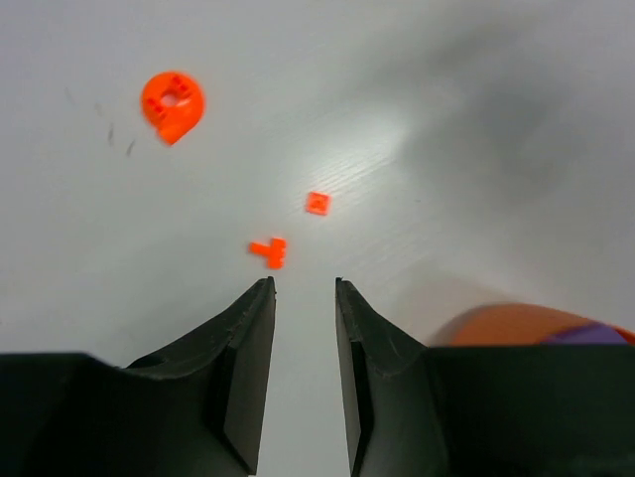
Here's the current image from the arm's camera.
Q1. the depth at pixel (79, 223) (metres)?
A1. about 0.293 metres

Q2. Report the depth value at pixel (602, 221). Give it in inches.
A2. about 13.8 inches

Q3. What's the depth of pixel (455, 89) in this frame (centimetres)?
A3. about 32.7 centimetres

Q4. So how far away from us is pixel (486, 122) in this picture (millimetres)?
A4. about 332 millimetres

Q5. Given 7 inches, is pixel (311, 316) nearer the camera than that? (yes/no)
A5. no

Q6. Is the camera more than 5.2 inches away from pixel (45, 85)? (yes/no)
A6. yes

